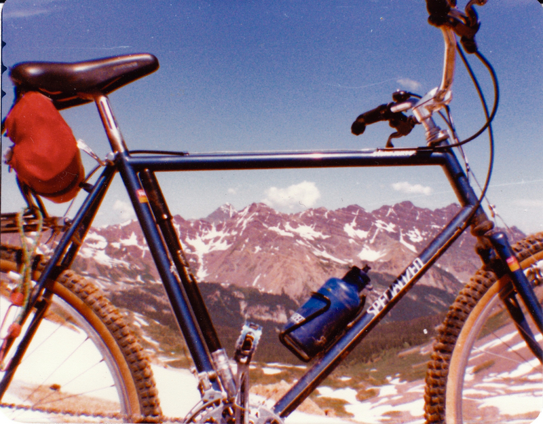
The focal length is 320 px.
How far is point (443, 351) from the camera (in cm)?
57.1
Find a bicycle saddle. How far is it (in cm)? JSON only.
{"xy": [81, 77], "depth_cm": 55.3}
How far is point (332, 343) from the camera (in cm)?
57.0
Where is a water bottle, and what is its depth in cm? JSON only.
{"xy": [325, 314], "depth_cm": 58.4}
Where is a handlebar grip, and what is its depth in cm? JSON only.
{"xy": [370, 118], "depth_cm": 62.5}
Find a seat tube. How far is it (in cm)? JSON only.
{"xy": [167, 272], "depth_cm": 55.4}
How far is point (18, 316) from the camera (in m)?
0.54
